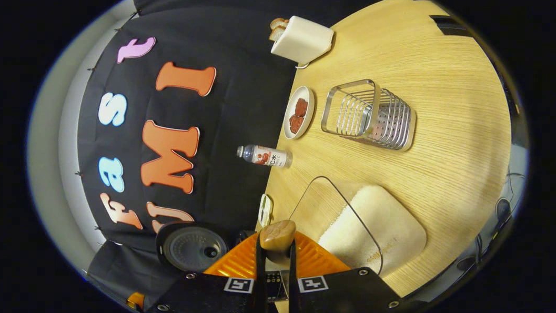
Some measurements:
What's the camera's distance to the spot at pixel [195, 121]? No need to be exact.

~71 cm

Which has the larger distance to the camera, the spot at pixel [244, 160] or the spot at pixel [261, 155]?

the spot at pixel [244, 160]

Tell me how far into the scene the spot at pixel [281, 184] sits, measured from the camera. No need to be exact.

~68 cm

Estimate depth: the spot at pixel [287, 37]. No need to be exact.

~37 cm

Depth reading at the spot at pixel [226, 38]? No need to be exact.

~62 cm

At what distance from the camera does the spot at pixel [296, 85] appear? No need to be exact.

~69 cm

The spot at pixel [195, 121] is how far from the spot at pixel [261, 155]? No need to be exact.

~41 cm

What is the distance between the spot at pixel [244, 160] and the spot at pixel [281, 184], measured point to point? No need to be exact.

~26 cm

